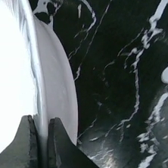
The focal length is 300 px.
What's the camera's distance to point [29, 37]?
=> 11.9 centimetres
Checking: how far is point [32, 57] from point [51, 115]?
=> 2.9 centimetres
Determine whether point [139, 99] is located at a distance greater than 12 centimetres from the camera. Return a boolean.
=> True
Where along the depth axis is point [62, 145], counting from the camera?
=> 10.3 centimetres
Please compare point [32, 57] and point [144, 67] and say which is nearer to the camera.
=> Point [32, 57]
